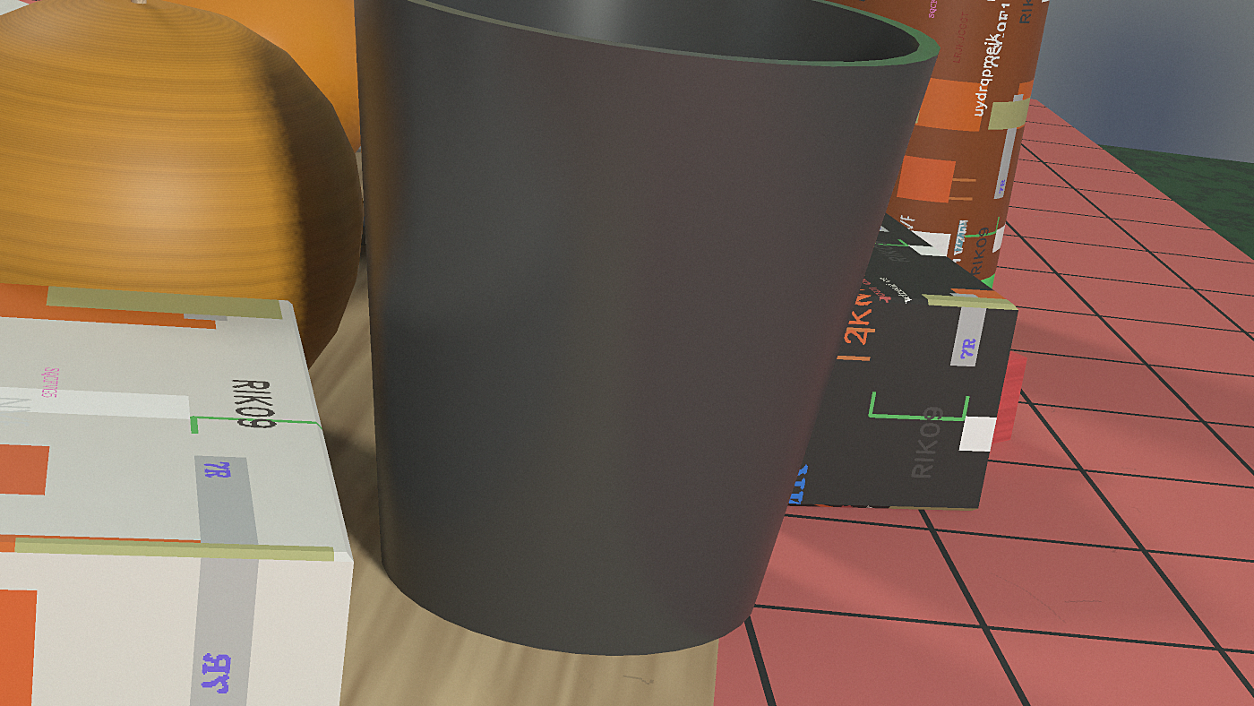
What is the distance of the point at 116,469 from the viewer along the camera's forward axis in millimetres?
235

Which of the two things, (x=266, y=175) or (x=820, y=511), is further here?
(x=820, y=511)

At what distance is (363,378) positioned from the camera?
1.283ft

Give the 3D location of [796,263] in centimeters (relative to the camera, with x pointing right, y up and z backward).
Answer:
(2.3, 1.2, -27.2)

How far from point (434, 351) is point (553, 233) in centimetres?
2.8

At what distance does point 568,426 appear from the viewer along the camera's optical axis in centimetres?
27.4

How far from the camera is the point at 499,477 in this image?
28.0cm

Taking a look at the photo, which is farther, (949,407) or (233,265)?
(949,407)

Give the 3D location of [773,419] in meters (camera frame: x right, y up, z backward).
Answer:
(0.021, -0.009, -0.285)

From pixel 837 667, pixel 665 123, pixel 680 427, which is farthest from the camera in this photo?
pixel 837 667

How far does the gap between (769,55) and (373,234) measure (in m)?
0.08

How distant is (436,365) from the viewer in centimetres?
28.0

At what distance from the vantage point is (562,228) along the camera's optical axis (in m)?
0.26

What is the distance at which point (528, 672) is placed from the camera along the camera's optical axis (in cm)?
28.3

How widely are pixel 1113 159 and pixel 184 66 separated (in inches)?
18.90

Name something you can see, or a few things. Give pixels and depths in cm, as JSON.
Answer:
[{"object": "cup", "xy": [613, 294], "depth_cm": 26.5}]

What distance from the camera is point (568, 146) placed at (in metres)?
0.26
